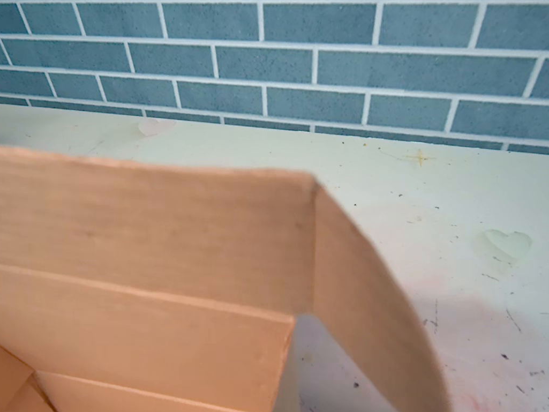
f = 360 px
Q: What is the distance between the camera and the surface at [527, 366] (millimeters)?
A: Around 220 mm
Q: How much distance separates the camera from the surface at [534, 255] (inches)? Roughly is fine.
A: Around 12 in
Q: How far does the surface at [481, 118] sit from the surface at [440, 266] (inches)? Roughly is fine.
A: Around 8 in
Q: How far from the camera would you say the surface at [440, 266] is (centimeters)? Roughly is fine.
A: Around 29 cm
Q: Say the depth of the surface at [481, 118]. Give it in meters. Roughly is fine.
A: Around 0.42 m
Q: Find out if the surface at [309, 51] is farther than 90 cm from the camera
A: Nope
